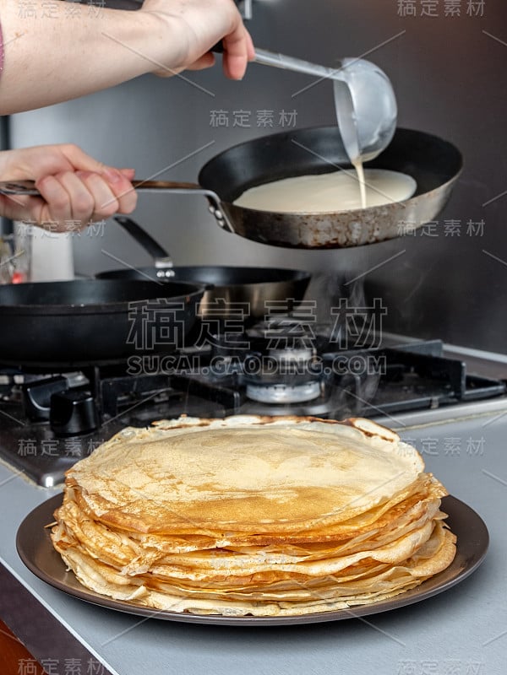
The offset in depth of the second frying pan at x=218, y=280 relative to the crepe on top of stack at x=254, y=517 is 72 centimetres.
The distance between the lens and the liquid batter in pan at x=329, y=192 is 116 centimetres.
Straight-line distance, the second frying pan at x=218, y=280 to the liquid batter in pan at x=329, y=192: 36 centimetres.
Depth comparison of the round plate at x=67, y=582 and the metal ladle: the farther is the metal ladle.
The black frying pan at x=325, y=159 lies at roughly 126 centimetres from the camera.
The distance from the camera to the spot at x=231, y=372 is 119 centimetres.
In this image, the depth of the spot at x=68, y=557 is roughly 80 centimetres.
Of the spot at x=245, y=480 and the spot at x=432, y=164, the lower depth value goes to the spot at x=245, y=480.
